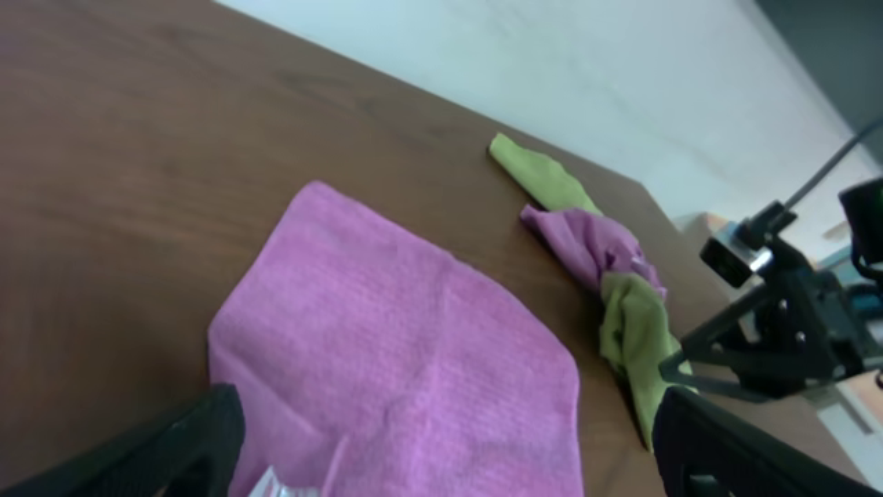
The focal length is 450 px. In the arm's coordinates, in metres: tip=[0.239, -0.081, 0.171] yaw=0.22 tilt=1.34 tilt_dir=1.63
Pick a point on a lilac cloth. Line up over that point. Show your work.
Lilac cloth: at (403, 374)
Where the gripper would land: below the picture
Offset right in the picture ≈ 0.086 m
Offset up in the picture ≈ 0.133 m
Picture right, in the arm's axes = (cos(yaw), sin(yaw)) = (cos(0.22), sin(0.22)) = (0.976, 0.218)
Picture up, in the arm's axes = (-sin(yaw), cos(yaw)) = (-0.218, 0.976)
Move = offset right × picture right + offset up × picture up = 0.086 × (0.976, 0.218) + 0.133 × (-0.218, 0.976) = (0.055, 0.149) m
Target = tip + move = (0.239, -0.081) + (0.055, 0.149) = (0.294, 0.068) m
Length of the move = √(0.055² + 0.149²) = 0.159 m
Already lined up (within 0.02 m)? 0.159 ≥ 0.02, so no
